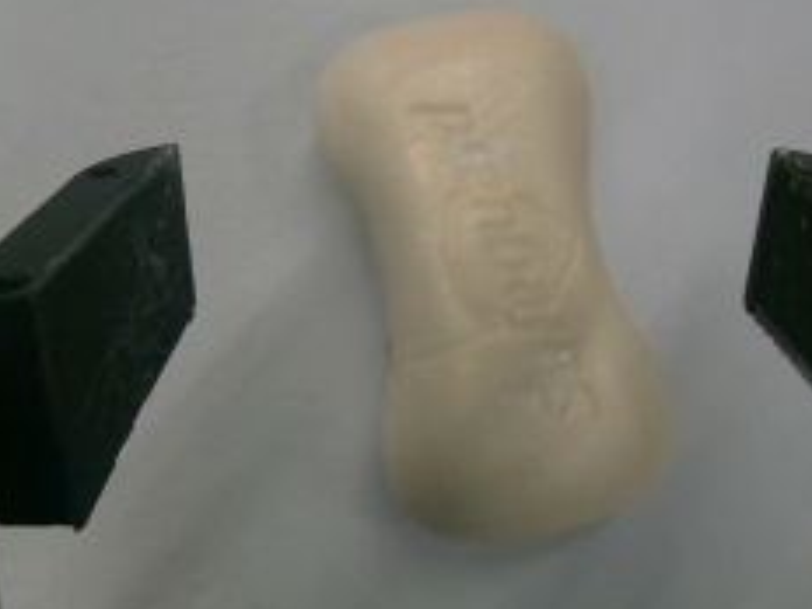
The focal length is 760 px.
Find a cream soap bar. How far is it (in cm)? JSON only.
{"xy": [488, 278], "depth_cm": 12.2}
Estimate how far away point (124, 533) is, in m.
0.140
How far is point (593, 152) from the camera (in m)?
0.160
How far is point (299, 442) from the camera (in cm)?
14.6
